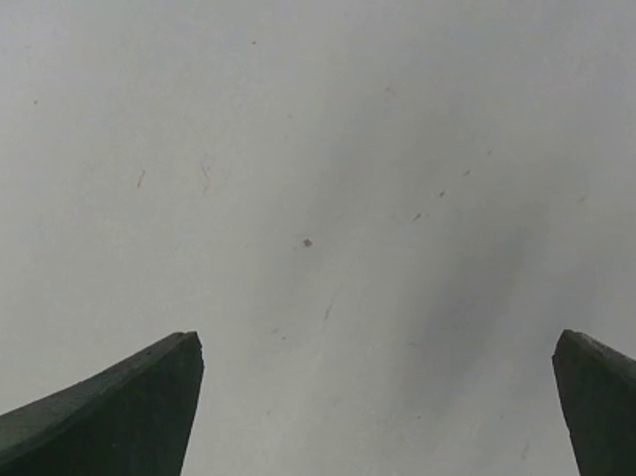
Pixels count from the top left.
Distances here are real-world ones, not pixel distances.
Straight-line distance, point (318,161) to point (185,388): 20.0 cm.
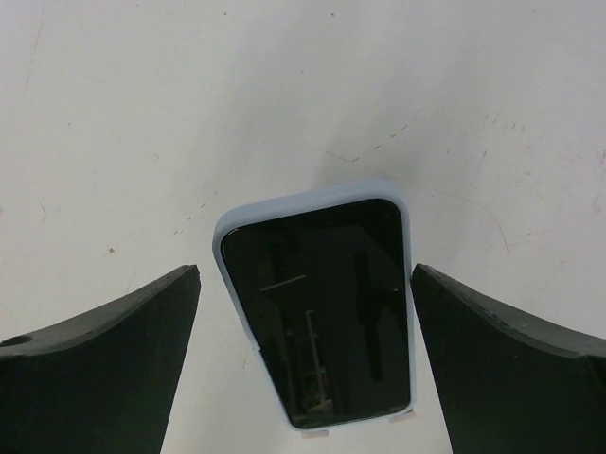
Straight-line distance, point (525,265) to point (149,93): 33.3 cm.
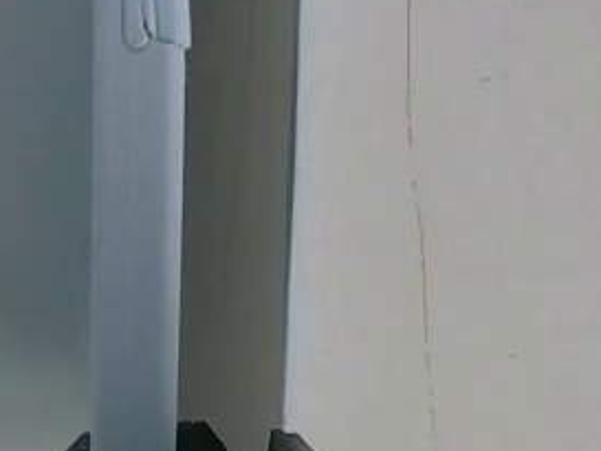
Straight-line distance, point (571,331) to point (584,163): 4.4 cm.
